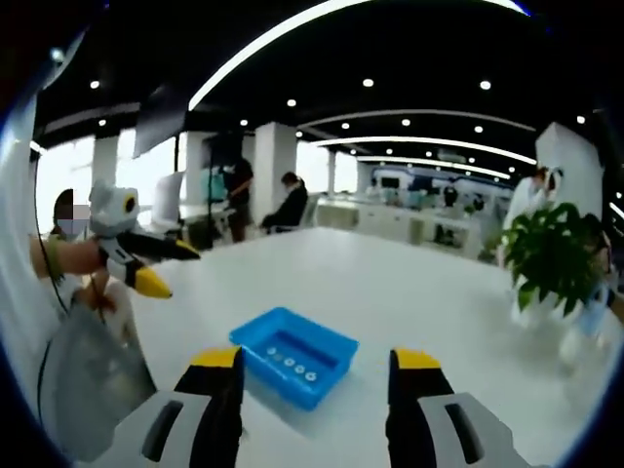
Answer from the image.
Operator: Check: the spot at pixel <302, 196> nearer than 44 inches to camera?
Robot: no
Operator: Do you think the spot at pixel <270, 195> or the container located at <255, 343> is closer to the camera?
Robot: the container located at <255, 343>
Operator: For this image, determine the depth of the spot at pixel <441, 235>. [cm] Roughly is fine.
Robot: approx. 372 centimeters
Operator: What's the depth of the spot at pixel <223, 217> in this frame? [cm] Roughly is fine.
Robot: approx. 233 centimeters
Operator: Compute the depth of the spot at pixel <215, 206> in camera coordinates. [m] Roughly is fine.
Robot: approx. 2.24 meters
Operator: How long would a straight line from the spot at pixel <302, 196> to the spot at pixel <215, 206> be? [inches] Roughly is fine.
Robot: approx. 43 inches
